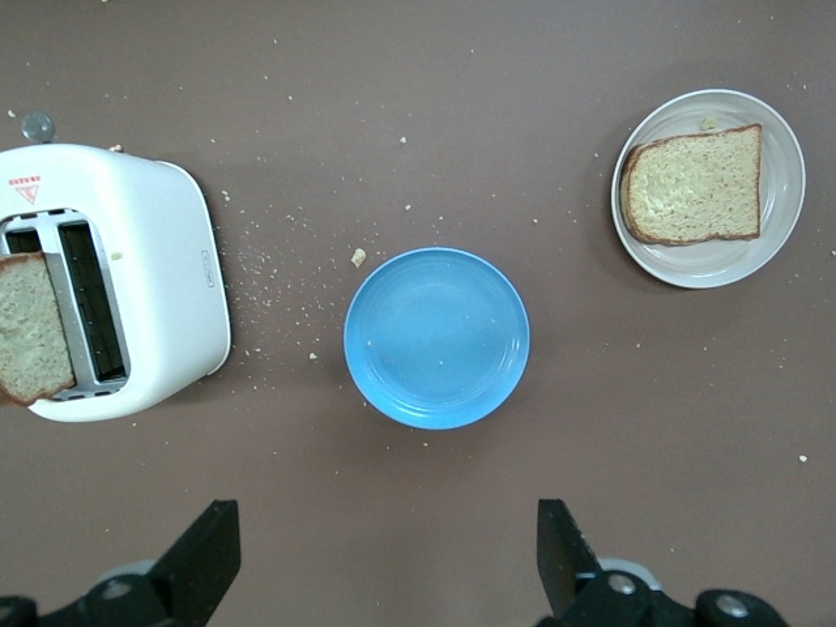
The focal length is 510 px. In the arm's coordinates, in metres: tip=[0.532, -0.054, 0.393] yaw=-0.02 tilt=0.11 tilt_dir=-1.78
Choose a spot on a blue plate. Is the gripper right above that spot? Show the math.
Blue plate: at (436, 323)
Spot straight below the gripper: (420, 307)
Gap right in the image ≈ 0.018 m
Gap up in the image ≈ -0.019 m
Image right, in the arm's axes = (cos(yaw), sin(yaw)) = (cos(-0.02), sin(-0.02)) = (1.000, -0.020)
Image up, in the arm's axes = (-sin(yaw), cos(yaw)) = (0.020, 1.000)
Move = gap right · image right + gap up · image up = 0.018 · (1.000, -0.020) + (-0.019) · (0.020, 1.000) = (0.018, -0.019) m
New position = tip + move = (0.532, -0.054) + (0.018, -0.019) = (0.550, -0.073) m
Length of the move = √(0.018² + (-0.019)²) = 0.026 m
Lined up (within 0.02 m)? 0.026 ≥ 0.02, so no
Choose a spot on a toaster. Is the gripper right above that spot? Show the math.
Toaster: at (118, 221)
Spot straight below the gripper: (420, 307)
Gap right in the image ≈ -0.227 m
Gap up in the image ≈ 0.096 m
Image right, in the arm's axes = (cos(yaw), sin(yaw)) = (cos(-0.02), sin(-0.02)) = (1.000, -0.020)
Image up, in the arm's axes = (-sin(yaw), cos(yaw)) = (0.020, 1.000)
Move = gap right · image right + gap up · image up = -0.227 · (1.000, -0.020) + 0.096 · (0.020, 1.000) = (-0.225, 0.101) m
New position = tip + move = (0.532, -0.054) + (-0.225, 0.101) = (0.307, 0.047) m
Length of the move = √((-0.225)² + 0.101²) = 0.247 m
Lined up (within 0.02 m)? 0.247 ≥ 0.02, so no
